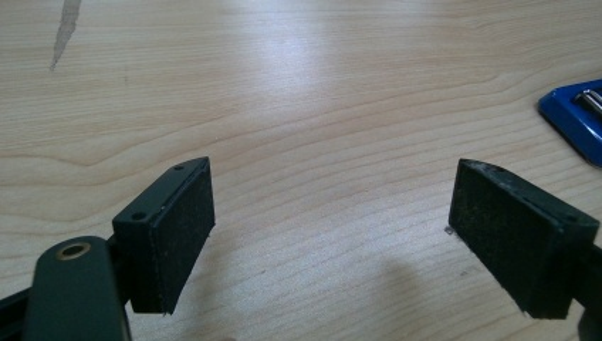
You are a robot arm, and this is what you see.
[request] Range to point (149, 141) in cm?
[reply] 13.5 centimetres from the camera.
[request] How much distance separates the camera from point (330, 252) in cm?
[reply] About 11.3 centimetres from the camera.
[request] Does point (408, 95) or point (395, 296) sit farther from the camera?
[reply] Point (408, 95), I'd say.
[request] I'd like the distance from the camera to point (145, 108). Answer in cm.
[reply] The depth is 14.5 centimetres.
[request] What's the distance to point (151, 317) from the camera position in cm?
[reply] Depth: 9.6 centimetres.
[request] What's the z-distance of point (182, 193) from the camera in cm?
[reply] Depth: 7.3 centimetres.
